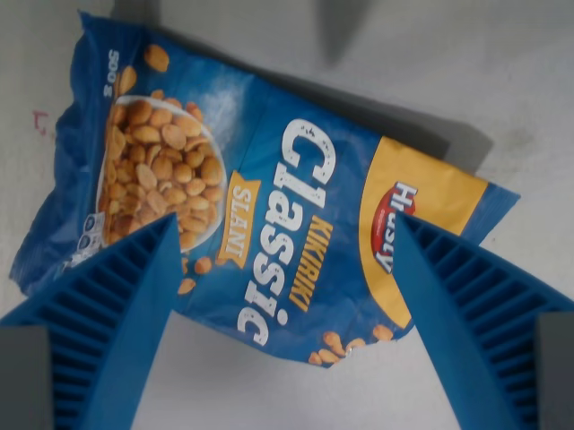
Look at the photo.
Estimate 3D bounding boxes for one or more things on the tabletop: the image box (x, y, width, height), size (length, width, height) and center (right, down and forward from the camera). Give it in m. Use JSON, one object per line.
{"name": "blue peanut bag", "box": [11, 14, 506, 352], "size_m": [0.206, 0.136, 0.042], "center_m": [-0.015, 0.006, 0.280]}

